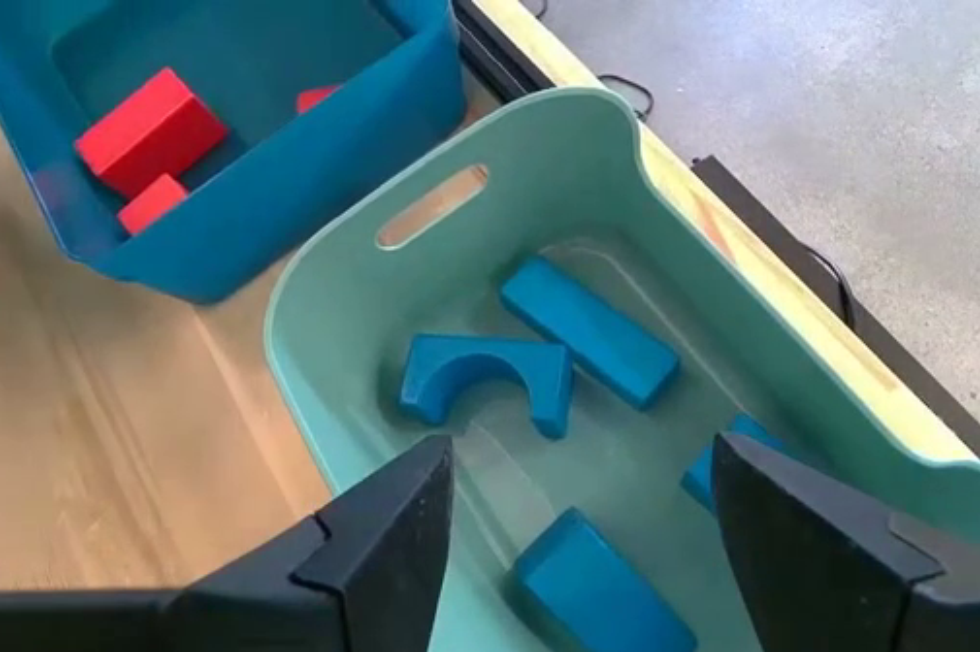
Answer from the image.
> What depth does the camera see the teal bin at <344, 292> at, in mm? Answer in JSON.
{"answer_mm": 230}
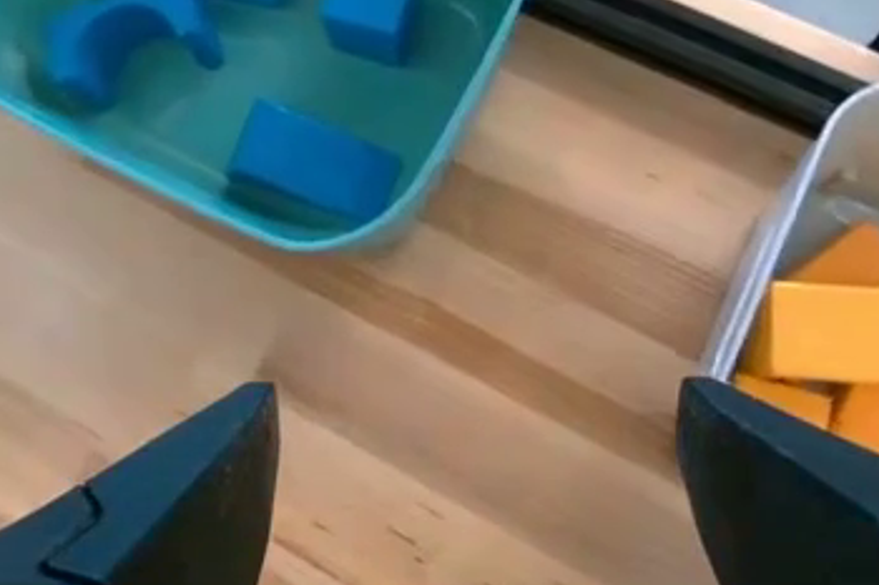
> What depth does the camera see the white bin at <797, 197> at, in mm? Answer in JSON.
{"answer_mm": 233}
